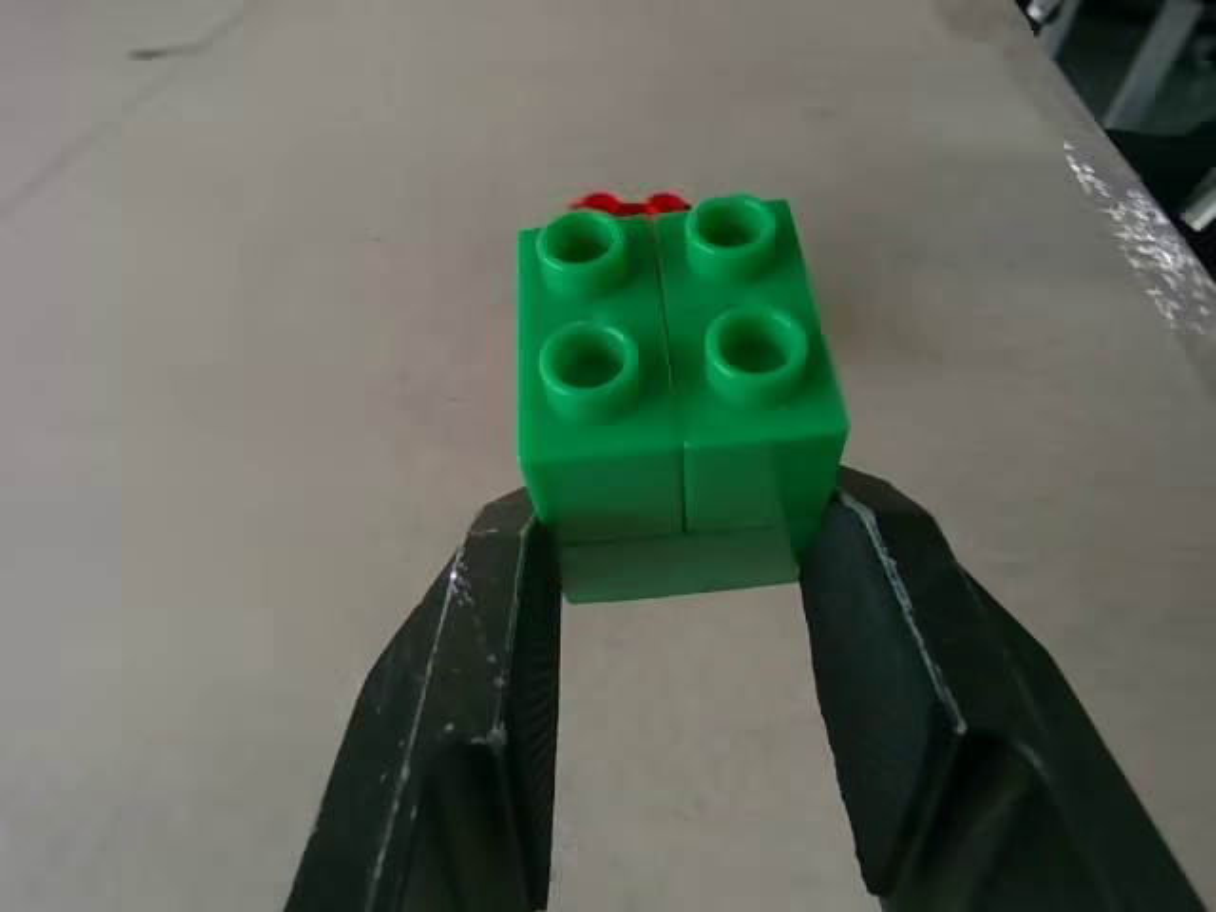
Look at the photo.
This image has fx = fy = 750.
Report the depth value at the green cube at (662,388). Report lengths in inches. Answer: Close to 3.1 in.
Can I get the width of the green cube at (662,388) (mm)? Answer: 34 mm or so.
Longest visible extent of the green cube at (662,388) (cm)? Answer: It measures roughly 5.1 cm.
